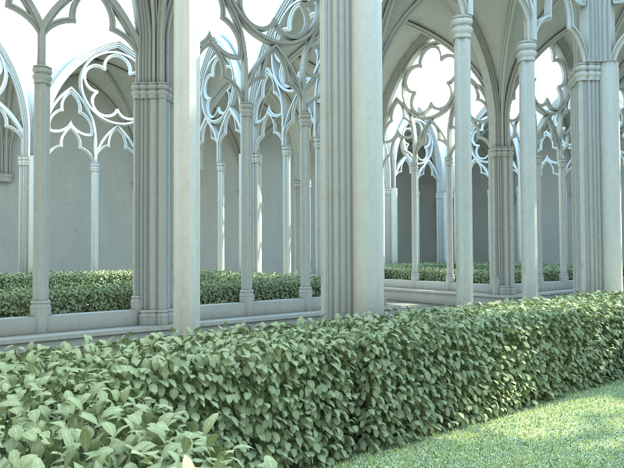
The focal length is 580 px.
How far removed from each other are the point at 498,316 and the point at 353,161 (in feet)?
6.03

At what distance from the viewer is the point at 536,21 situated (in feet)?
23.6

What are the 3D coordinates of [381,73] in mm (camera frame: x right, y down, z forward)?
(622, -1440, 5190)

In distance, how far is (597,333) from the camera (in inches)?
232

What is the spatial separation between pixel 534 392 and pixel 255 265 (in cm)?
1063

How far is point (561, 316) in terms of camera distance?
5688 millimetres

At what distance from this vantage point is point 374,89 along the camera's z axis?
512 centimetres

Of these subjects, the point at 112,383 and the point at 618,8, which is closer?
the point at 112,383

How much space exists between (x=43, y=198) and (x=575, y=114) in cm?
759

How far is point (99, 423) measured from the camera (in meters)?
2.06

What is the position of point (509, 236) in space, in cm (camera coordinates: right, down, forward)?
(493, 6, 1445)

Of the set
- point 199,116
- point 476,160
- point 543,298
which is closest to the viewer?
point 199,116

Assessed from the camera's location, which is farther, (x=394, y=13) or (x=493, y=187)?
(x=493, y=187)

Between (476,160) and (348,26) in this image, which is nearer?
(348,26)

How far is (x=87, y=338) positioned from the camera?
344 centimetres

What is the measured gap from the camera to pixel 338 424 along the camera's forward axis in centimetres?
382

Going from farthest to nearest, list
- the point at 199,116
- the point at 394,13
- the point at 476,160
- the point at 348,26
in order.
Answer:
the point at 476,160, the point at 394,13, the point at 348,26, the point at 199,116

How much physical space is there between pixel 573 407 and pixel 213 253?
19.7 metres

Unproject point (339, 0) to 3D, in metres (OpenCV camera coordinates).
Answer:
(0.25, -2.11, 5.21)

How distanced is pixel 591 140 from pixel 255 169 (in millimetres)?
9035

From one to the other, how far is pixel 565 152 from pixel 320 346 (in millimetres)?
25962

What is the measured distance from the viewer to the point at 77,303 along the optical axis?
8.82m

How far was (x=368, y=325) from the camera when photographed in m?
4.68
